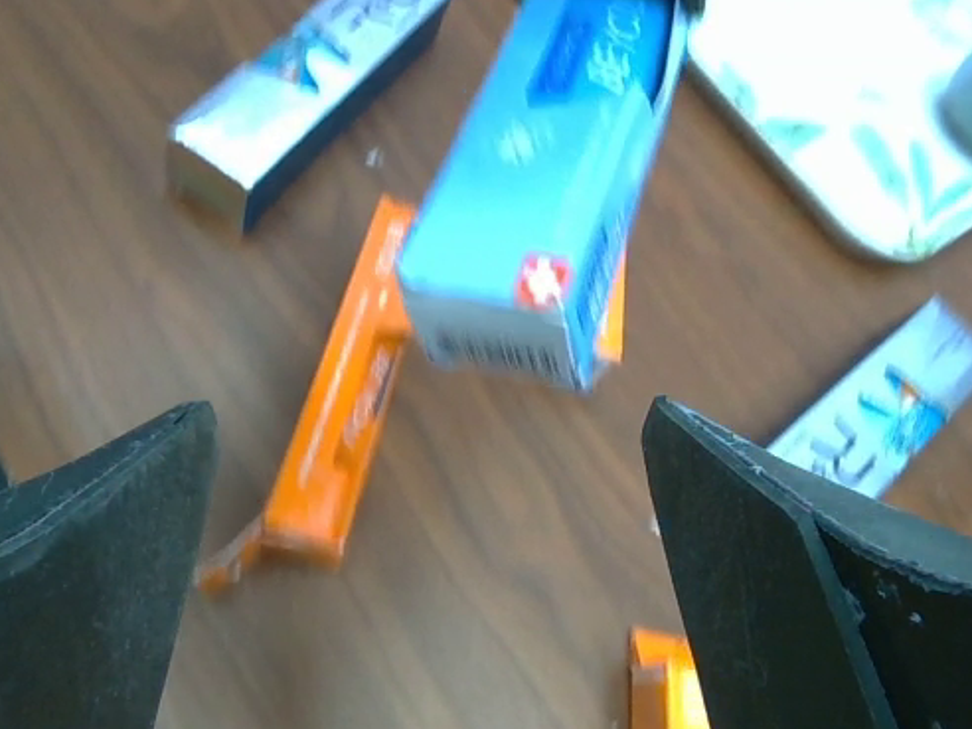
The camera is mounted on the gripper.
The blue carton at column 526, row 216 lies ahead of the gripper tips, along the gripper axis, by 4 cm.
The left/right displacement of the blue carton at column 526, row 216 relative to the tool tip is 2 cm to the right.
